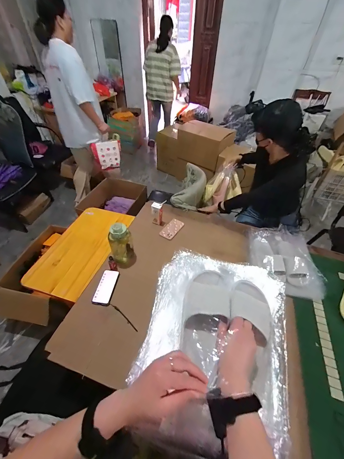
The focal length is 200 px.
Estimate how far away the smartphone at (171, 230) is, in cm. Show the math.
Edges: (179, 220), (163, 238)
Real span across the line of sight ≈ 14.0 cm
Span in pixels = sqrt((179 - 163)^2 + (238 - 220)^2) = 24 px
Distance from the camera = focal length * real span / span in pixels = 200 * 14.0 / 24 = 116.7 cm
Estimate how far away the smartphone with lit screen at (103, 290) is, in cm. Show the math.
Edges: (112, 270), (99, 305)
Real span across the line of sight ≈ 16.5 cm
Span in pixels = sqrt((112 - 99)^2 + (305 - 270)^2) = 37 px
Distance from the camera = focal length * real span / span in pixels = 200 * 16.5 / 37 = 89.2 cm
